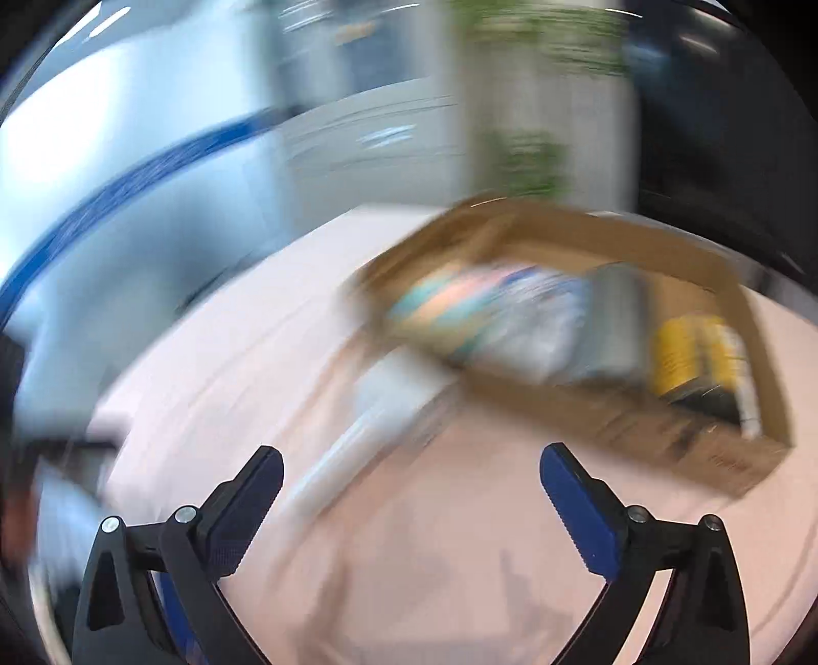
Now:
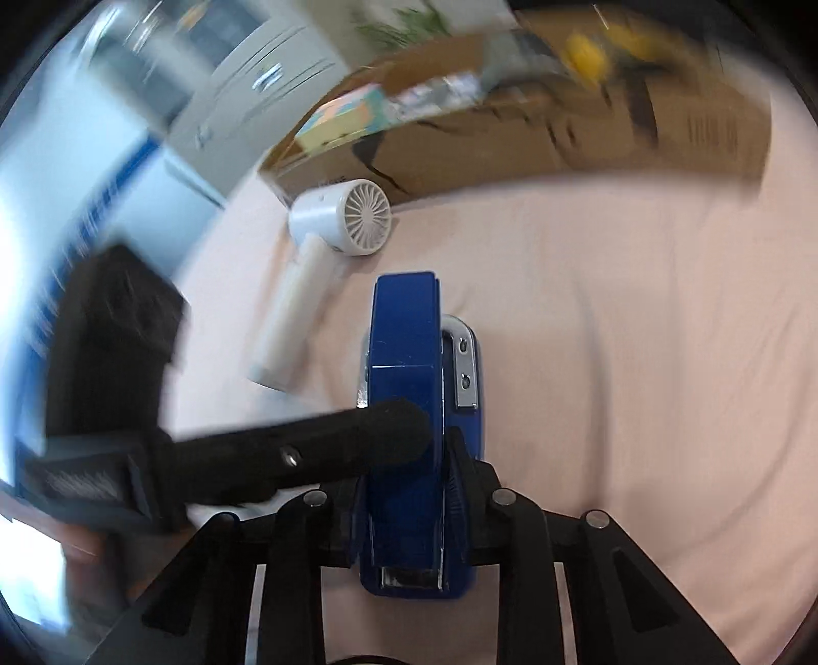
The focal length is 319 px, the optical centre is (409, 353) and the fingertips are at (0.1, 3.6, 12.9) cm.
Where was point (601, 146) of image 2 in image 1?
[640, 444]
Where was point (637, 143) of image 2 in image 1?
[666, 453]
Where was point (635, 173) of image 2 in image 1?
[655, 467]
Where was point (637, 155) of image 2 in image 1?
[661, 459]
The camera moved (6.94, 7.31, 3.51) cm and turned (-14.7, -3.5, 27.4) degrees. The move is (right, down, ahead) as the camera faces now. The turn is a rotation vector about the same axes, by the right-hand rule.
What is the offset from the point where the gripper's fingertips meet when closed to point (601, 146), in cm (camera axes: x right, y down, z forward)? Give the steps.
Match in image 1: (640, 444)
Lens distortion: too large to triangulate
Depth by eye ≈ 15.9 cm
Right of the camera ≈ 13.6 cm
Down from the camera ≈ -14.8 cm
Offset = (right, down, depth) - fingertips = (13.6, -14.8, 15.9) - (0.1, 3.6, 12.9) = (13.5, -18.4, 3.0) cm
If I closed now, would that point be between the fingertips? no
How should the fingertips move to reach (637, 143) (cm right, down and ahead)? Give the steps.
Match in image 1: (666, 453)
Lens distortion: too large to triangulate
Depth by eye ≈ 14.2 cm
Right of the camera ≈ 16.0 cm
Down from the camera ≈ -14.8 cm
Offset = (right, down, depth) - fingertips = (16.0, -14.8, 14.2) - (0.1, 3.6, 12.9) = (15.9, -18.4, 1.3) cm
If I closed now, would that point be between the fingertips? no
